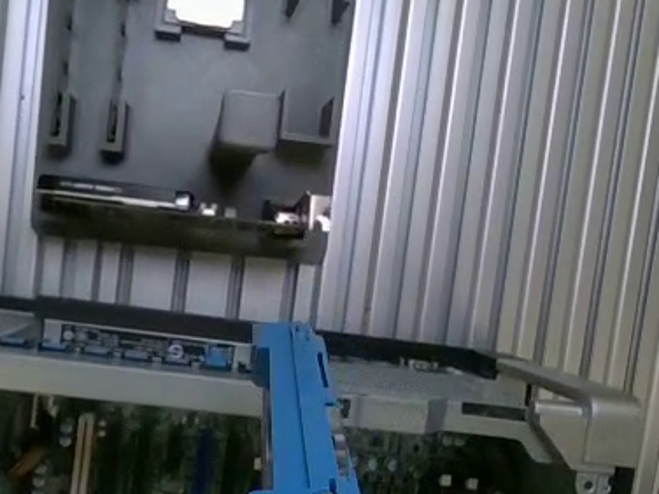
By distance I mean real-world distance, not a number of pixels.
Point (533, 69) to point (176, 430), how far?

37.2 centimetres

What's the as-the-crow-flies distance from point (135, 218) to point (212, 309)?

9.5 centimetres

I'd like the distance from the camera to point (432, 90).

52.2 centimetres

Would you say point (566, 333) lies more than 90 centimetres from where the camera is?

no

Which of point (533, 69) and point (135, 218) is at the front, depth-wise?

point (135, 218)

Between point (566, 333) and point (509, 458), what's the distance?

11.8 centimetres

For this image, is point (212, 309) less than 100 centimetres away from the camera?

yes

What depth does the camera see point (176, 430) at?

46.9 centimetres

